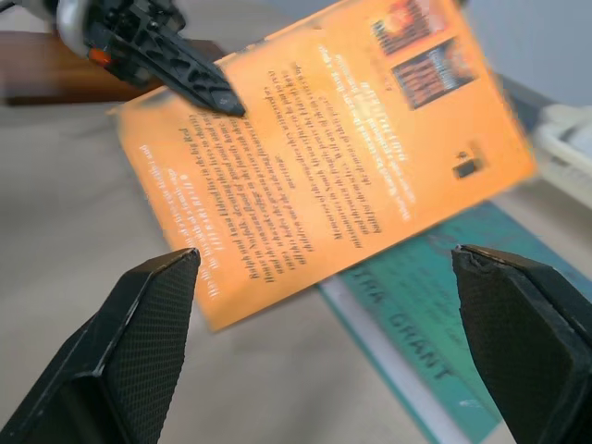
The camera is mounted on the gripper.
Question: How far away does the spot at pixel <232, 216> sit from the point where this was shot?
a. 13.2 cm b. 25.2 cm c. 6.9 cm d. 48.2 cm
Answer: b

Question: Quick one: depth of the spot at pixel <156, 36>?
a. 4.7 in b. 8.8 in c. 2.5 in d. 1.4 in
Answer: b

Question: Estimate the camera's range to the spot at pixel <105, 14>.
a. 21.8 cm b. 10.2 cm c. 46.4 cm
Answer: a

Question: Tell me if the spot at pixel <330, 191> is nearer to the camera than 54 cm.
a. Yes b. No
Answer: a

